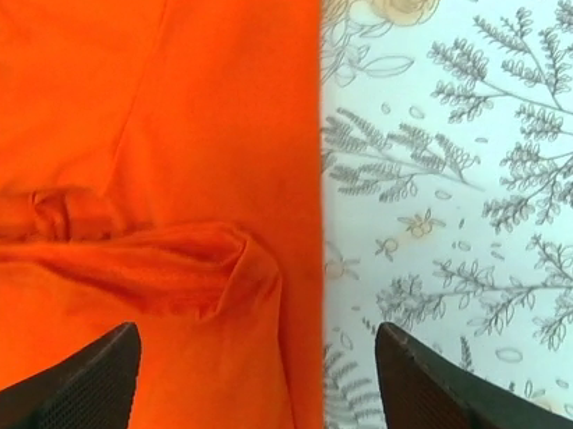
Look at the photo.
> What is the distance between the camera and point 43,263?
9.9 inches
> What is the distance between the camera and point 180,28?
9.7 inches
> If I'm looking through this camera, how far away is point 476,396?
3.7 inches
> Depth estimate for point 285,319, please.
9.6 inches
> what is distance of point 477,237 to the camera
9.3 inches
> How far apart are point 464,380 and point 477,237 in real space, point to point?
5.7 inches
